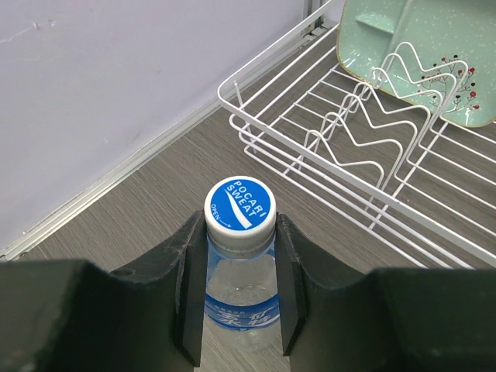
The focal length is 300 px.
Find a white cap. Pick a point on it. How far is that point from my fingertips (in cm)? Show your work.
Where the fingertips would meet: at (243, 222), depth ≈ 14.9 cm
White cap: at (240, 203), depth ≈ 12.2 cm
Ahead = object depth − fingertip depth = 12.2 − 14.9 = -2.7 cm
Right of the fingertips ≈ -0.1 cm
Down from the fingertips ≈ -1.1 cm
Total distance = √(ahead² + right² + down²) = √((-2.7)² + (-0.1)² + (-1.1)²) = 2.9 cm
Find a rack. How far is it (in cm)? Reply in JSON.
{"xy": [381, 193], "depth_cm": 22.8}
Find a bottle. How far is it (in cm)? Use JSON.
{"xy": [242, 300], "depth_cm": 15.3}
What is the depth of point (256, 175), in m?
0.379
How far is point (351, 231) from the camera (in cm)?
32.7
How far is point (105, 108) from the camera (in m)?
0.401
